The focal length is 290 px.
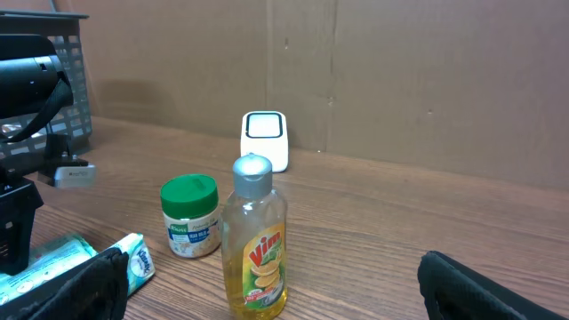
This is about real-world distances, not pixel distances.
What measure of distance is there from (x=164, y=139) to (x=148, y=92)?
7.09 inches

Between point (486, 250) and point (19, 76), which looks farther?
point (486, 250)

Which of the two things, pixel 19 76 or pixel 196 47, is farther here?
pixel 196 47

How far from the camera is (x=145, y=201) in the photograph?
467mm

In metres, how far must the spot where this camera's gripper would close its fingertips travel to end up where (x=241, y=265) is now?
0.162

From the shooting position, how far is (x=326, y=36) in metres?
0.562

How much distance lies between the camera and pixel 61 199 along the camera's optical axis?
1.545ft

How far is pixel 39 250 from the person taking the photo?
12.79 inches

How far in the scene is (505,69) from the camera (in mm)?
468

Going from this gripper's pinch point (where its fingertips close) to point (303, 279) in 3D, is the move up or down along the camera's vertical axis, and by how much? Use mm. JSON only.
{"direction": "down", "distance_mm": 102}

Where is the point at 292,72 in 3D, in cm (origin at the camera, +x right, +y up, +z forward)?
(2.2, 18.5, 62.0)

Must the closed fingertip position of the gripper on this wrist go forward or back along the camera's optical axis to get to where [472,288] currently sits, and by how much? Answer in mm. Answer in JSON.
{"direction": "back", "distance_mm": 26}

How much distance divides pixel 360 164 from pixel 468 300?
1.773ft

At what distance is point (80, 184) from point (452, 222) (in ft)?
1.599

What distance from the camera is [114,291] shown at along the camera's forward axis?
0.286 feet

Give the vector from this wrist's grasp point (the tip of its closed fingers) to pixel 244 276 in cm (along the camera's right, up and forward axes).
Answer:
(-3.1, -6.7, 15.2)

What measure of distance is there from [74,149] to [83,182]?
1.239 feet

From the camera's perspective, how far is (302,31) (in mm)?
578

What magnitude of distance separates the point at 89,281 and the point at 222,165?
0.519 m

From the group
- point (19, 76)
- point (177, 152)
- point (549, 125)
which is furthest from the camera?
point (177, 152)

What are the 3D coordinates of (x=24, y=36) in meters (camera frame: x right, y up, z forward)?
(-0.223, 0.106, 0.248)

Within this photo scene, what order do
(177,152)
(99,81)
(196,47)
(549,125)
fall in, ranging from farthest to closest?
(99,81) → (196,47) → (177,152) → (549,125)

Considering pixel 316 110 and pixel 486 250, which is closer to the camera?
pixel 486 250

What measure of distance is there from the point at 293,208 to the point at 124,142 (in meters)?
0.499

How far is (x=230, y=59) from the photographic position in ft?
2.194

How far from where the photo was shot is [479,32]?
18.23 inches

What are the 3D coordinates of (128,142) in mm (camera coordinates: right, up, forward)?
(-381, 39, 711)
